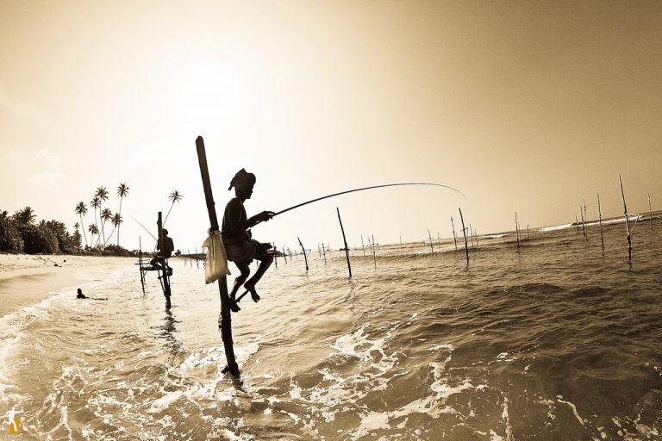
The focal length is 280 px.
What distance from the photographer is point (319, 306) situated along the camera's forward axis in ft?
39.7

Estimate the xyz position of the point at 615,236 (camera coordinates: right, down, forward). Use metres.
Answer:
(40.37, 2.27, 39.81)

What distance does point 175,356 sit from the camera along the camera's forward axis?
22.4 feet

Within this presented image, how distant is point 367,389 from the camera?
15.3ft

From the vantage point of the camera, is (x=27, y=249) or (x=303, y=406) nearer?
(x=303, y=406)

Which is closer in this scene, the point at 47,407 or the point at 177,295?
the point at 47,407

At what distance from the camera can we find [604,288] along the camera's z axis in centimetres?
998

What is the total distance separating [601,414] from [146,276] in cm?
4555

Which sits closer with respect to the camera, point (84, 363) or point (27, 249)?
point (84, 363)

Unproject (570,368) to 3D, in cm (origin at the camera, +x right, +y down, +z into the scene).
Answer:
(398, 246, 466)

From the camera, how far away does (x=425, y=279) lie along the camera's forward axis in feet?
57.5

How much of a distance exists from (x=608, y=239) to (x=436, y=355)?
4487 cm

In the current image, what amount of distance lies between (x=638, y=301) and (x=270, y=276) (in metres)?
29.1

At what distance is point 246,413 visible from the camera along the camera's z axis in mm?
4188

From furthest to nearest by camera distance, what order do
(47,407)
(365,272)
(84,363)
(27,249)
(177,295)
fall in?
1. (27,249)
2. (365,272)
3. (177,295)
4. (84,363)
5. (47,407)

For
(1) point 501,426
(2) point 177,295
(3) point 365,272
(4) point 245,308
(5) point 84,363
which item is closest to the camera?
(1) point 501,426

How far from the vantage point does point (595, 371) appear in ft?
14.7

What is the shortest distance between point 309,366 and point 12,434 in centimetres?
420

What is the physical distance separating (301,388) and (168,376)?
2853 mm

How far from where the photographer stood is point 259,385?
16.8 ft

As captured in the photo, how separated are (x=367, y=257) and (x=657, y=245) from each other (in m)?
36.7

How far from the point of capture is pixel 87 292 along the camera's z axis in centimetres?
1884

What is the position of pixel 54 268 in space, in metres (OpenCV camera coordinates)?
(-32.36, 5.60, 32.81)
